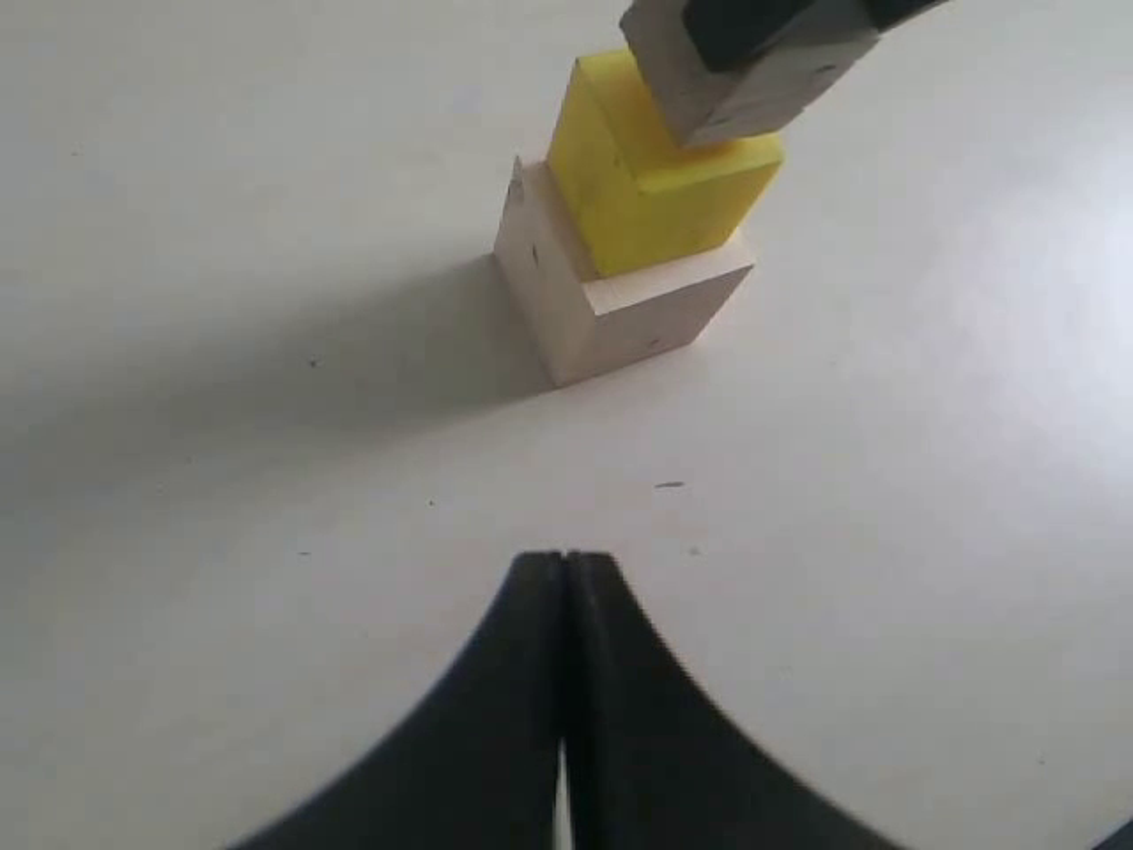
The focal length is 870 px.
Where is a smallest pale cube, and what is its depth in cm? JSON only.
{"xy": [595, 326], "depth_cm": 35.4}
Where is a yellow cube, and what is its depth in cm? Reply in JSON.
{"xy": [650, 202], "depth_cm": 30.1}
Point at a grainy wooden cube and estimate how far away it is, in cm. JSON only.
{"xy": [710, 107], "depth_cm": 26.1}
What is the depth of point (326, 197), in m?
0.428
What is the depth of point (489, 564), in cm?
37.3
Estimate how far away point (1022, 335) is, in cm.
47.9
